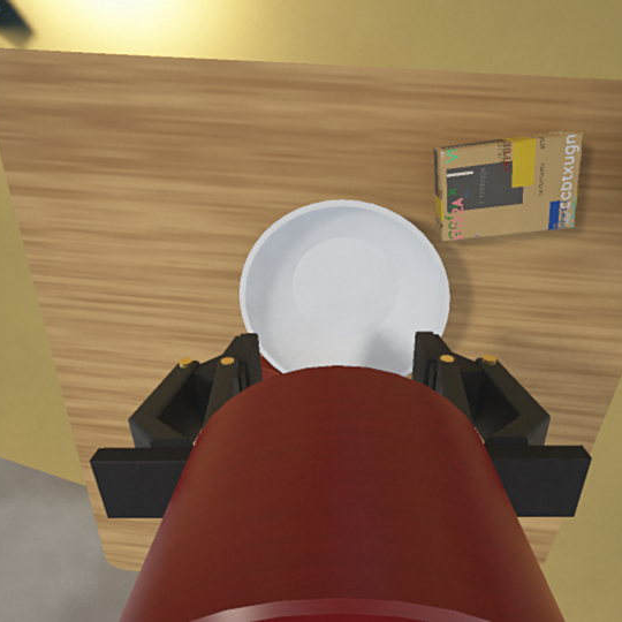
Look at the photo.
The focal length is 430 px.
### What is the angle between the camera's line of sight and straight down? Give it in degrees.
26

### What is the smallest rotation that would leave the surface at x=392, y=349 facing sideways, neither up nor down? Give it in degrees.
48

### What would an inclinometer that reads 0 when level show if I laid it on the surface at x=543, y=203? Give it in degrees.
0

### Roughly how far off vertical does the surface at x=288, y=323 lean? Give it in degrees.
56

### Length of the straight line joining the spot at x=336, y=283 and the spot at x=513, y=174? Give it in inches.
4.4

